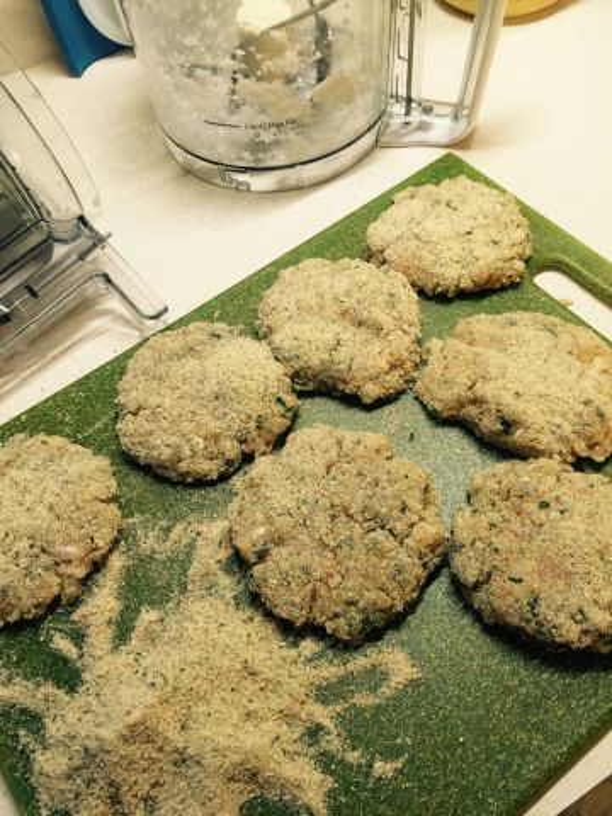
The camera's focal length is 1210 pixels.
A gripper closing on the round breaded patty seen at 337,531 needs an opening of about 3.3 inches.
